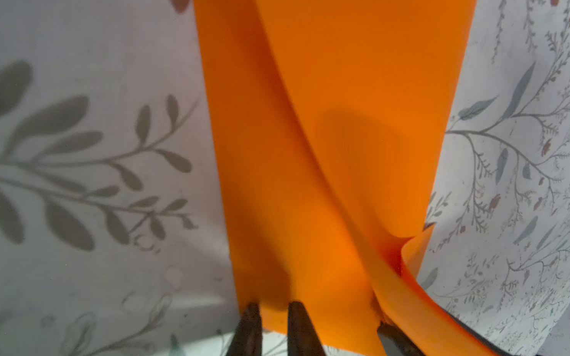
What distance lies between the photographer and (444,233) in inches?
5.91

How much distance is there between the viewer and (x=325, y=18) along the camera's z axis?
0.222 ft

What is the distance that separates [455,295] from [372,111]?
17.8cm

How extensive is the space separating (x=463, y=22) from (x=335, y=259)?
9.4cm

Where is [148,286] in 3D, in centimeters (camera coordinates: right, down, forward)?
(-3.9, 2.9, 7.3)

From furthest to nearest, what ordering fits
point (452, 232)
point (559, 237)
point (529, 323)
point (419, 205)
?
point (529, 323) > point (559, 237) > point (452, 232) > point (419, 205)

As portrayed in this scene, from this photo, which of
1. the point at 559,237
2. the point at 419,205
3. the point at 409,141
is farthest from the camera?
the point at 559,237

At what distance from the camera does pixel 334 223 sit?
0.10 metres

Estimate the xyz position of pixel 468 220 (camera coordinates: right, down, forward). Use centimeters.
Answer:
(11.1, 2.4, 15.9)

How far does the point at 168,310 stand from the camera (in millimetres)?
79

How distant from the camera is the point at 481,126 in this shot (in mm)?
127

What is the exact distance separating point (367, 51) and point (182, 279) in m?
0.09

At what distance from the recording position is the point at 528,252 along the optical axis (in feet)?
0.81

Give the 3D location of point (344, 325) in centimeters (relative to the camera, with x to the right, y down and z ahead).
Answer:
(2.7, 6.4, 12.2)

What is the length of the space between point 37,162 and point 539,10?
18.7cm

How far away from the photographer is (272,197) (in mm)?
80

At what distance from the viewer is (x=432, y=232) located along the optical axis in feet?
0.47

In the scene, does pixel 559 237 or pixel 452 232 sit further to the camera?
pixel 559 237

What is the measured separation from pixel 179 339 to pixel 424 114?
0.377 ft

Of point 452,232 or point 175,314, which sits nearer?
point 175,314

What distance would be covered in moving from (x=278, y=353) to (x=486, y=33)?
0.498 feet

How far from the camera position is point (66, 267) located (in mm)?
61

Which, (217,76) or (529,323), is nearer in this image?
(217,76)
